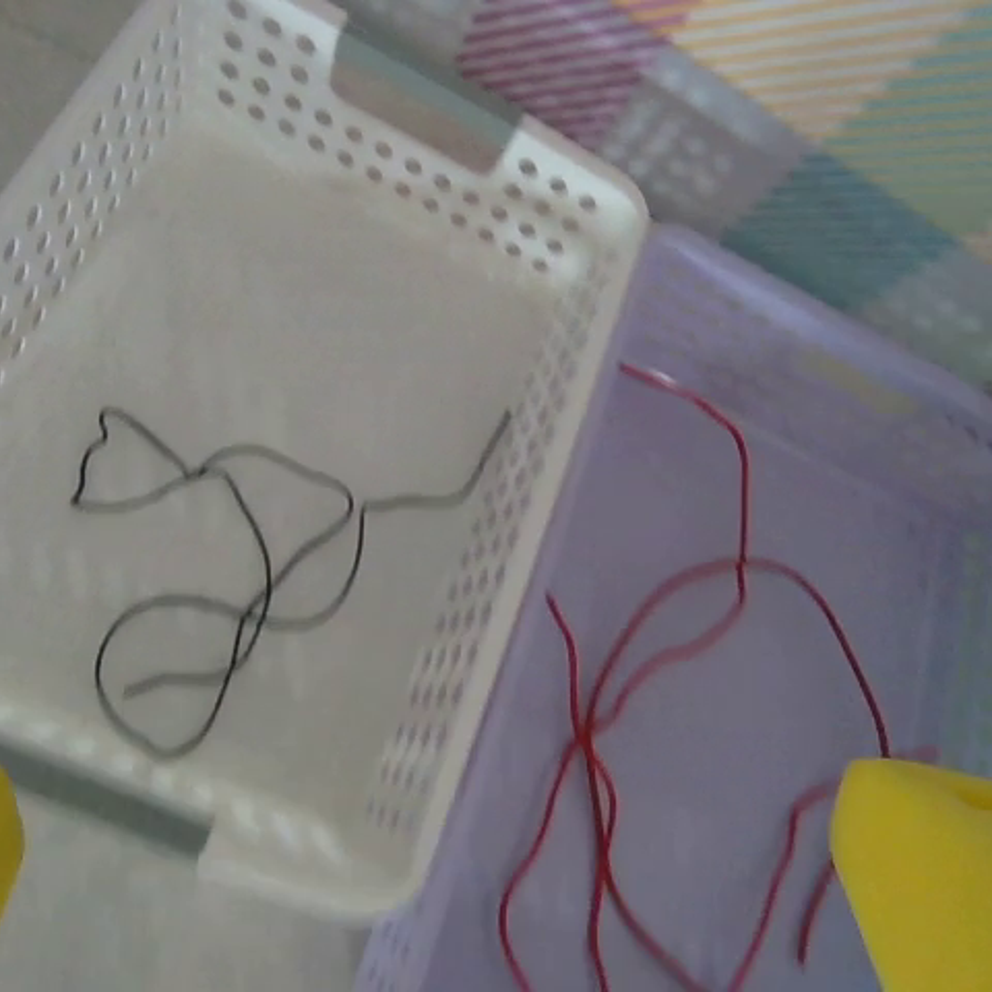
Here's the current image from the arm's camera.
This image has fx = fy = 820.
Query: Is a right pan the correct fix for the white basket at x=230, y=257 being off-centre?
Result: No.
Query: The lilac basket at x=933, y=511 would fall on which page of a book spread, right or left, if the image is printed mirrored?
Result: Left.
